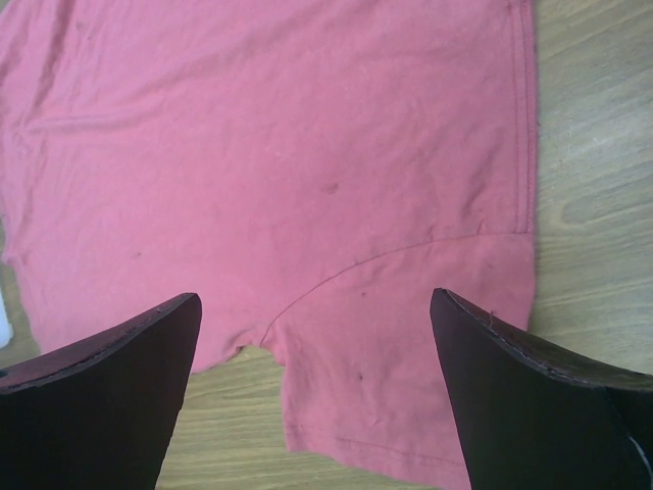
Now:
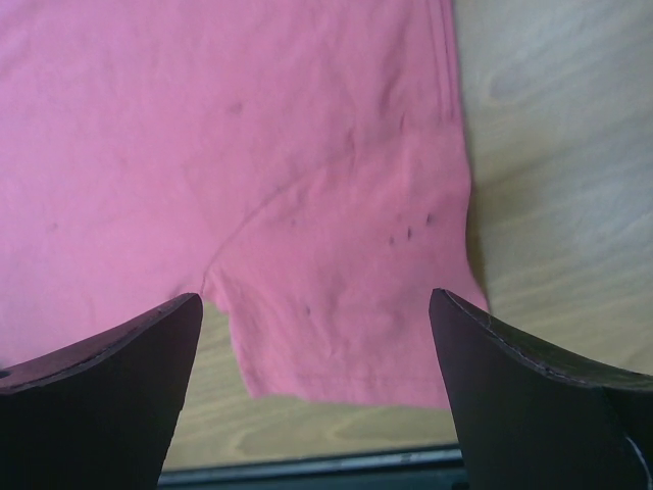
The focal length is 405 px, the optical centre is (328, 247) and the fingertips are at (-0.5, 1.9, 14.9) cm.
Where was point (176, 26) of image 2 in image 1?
[293, 113]
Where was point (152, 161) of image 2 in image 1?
[244, 218]
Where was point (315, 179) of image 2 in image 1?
[392, 260]
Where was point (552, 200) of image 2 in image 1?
[607, 319]
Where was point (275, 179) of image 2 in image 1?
[355, 253]
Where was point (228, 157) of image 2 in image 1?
[314, 227]
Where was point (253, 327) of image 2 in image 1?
[304, 382]
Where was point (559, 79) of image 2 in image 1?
[626, 215]
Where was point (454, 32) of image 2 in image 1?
[536, 163]
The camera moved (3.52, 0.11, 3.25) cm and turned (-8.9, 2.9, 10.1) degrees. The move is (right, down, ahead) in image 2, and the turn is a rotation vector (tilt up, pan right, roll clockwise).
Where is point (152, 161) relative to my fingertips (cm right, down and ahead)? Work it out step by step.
In image 1: (244, 218)
Lens distortion: small
Without the rotation = (244, 218) rotated by (8.9, -2.9, -10.1) degrees = (211, 171)
Parallax in x = 211 - 152 = 59 px
Pixels from centre = 211 - 328 = -117 px
Depth = (focal length * move right - pixels from centre * move ahead) / parallax = (405 * 3.52 - (-117) * 3.25) / 59 = (1425.6 - (-380.25)) / 59 = 1805.85 / 59 = 30.6 cm
Right of the camera: about -13.5 cm
Down from the camera: about -6.6 cm
From the fingertips = (right, down, depth) - fingertips = (-13.5, -6.6, 30.6) - (-0.5, 1.9, 14.9) = (-13.0, -8.5, 15.7) cm
Between the fingers? no
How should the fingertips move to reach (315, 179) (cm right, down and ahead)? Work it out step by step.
In image 1: (392, 260)
Lens distortion: small
Without the rotation = (392, 260) rotated by (8.9, -2.9, -10.1) degrees = (367, 188)
Parallax in x = 367 - 315 = 52 px
Pixels from centre = 367 - 328 = 39 px
Depth = (focal length * move right - pixels from centre * move ahead) / parallax = (405 * 3.52 - 39 * 3.25) / 52 = (1425.6 - 126.75) / 52 = 1298.85 / 52 = 25.0 cm
Right of the camera = (x - centre x) * depth / focal length = (315 - 328) * 25.0 / 405 = -0.8 cm
Down from the camera = (y - centre y) * depth / focal length = (179 - 247) * 25.0 / 405 = -4.2 cm
From the fingertips = (right, down, depth) - fingertips = (-0.8, -4.2, 25.0) - (-0.5, 1.9, 14.9) = (-0.3, -6.1, 10.1) cm
Between the fingers? no
